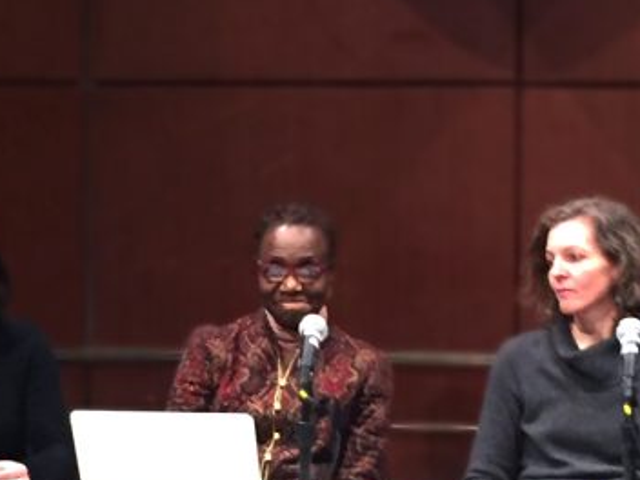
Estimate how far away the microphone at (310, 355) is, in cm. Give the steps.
Edges: (313, 312), (312, 392)
Physical size across the line of sight ≈ 12.6 cm
Size in the image = √((313 − 312)² + (392 − 312)²) = 80 px
Focal length ≈ 1940 px
Distance = focal length × physical size / size in the image = 1940 × 12.6 / 80 = 305.6 cm
